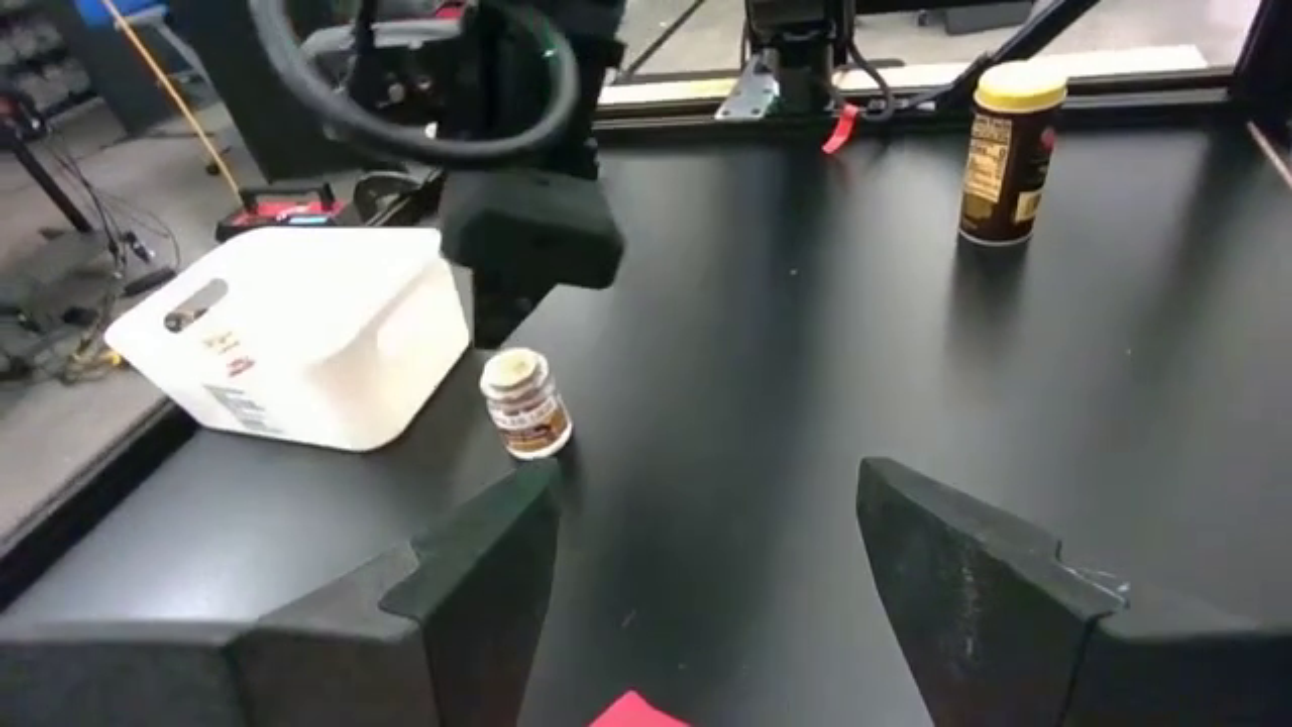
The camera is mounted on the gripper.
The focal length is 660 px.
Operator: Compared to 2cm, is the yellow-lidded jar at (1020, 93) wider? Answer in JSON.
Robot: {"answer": true}
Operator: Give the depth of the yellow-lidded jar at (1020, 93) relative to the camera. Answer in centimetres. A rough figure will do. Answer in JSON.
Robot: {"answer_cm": 39}
